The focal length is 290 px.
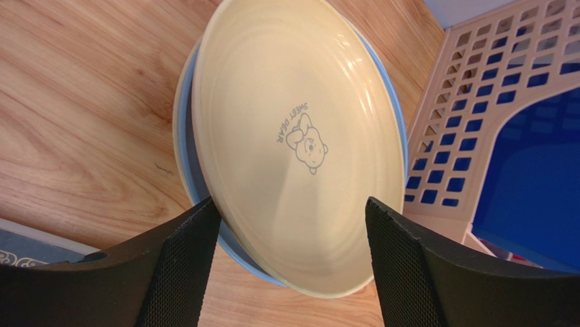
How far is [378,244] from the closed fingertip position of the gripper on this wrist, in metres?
0.05

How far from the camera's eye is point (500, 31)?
0.30 meters

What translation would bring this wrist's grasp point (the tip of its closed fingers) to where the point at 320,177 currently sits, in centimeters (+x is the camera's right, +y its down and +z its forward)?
(1.9, -1.1, 5.6)

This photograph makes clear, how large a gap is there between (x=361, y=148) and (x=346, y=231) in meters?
0.07

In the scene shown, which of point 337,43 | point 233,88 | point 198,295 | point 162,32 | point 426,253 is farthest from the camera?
point 337,43

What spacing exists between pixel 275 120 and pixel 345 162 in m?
0.07

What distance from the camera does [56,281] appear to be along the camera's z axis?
4.7 centimetres

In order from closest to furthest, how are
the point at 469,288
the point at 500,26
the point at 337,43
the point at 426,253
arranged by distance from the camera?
the point at 469,288
the point at 426,253
the point at 337,43
the point at 500,26

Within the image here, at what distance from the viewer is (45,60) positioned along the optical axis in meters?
0.15

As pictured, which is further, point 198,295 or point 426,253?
point 198,295

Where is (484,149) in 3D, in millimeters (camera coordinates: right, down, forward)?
(160, -14, 246)

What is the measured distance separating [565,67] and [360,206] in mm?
201

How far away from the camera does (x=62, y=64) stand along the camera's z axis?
6.24 inches

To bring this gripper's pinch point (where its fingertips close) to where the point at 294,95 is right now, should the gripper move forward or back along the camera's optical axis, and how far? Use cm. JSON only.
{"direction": "forward", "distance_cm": 4.7}

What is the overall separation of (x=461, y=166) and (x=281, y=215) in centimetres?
17.4

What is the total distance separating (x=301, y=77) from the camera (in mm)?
201

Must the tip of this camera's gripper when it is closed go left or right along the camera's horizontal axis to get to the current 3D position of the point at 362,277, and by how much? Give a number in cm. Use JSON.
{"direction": "right", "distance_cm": 4.4}

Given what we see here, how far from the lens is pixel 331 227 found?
203 millimetres

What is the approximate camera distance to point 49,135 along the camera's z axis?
155 mm

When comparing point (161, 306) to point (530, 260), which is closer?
point (161, 306)

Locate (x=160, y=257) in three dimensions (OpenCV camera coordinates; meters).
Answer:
(-0.038, 0.026, 0.082)

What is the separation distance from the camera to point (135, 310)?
0.07 meters

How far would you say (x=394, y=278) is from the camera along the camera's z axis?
10.5 cm

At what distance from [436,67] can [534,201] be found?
0.18 meters

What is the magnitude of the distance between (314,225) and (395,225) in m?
0.10

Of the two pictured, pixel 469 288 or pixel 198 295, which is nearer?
pixel 469 288

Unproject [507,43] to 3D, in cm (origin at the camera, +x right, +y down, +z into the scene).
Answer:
(21.0, -12.1, 28.7)
